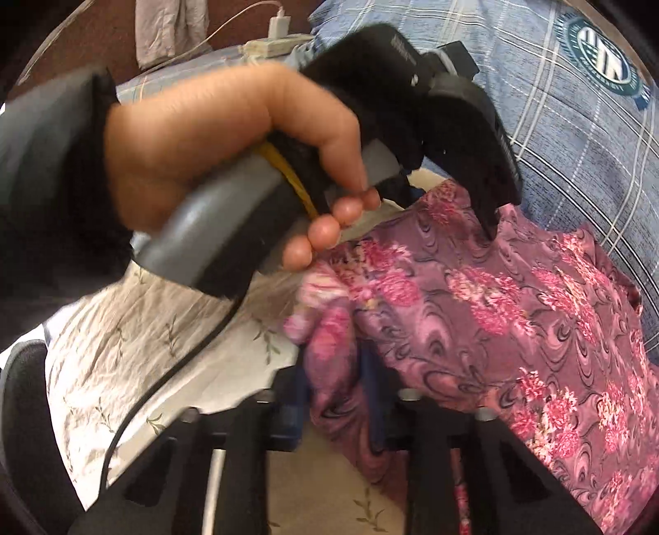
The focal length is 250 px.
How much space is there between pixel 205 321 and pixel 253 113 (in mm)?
111

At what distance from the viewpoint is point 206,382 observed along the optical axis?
10.9cm

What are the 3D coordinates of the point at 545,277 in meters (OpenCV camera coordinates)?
(0.159, -0.003, 0.137)

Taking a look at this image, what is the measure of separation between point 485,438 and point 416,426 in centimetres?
2.2

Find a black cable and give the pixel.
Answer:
(173, 371)

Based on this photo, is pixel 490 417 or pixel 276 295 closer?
pixel 490 417

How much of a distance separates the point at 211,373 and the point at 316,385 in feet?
0.188

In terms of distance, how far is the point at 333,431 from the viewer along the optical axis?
0.313ft

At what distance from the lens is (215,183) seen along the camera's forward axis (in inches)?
2.82

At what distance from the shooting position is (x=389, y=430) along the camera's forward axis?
0.214ft

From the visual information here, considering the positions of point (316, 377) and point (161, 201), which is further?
point (316, 377)

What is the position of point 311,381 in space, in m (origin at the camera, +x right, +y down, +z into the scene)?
(-0.008, 0.040, 0.096)

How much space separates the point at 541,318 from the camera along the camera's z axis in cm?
11.9

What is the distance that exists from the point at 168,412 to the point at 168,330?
0.050 metres

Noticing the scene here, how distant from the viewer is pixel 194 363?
0.115 meters

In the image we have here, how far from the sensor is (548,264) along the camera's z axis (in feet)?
0.477

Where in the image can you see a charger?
(276, 41)

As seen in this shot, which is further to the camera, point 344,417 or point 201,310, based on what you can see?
point 201,310
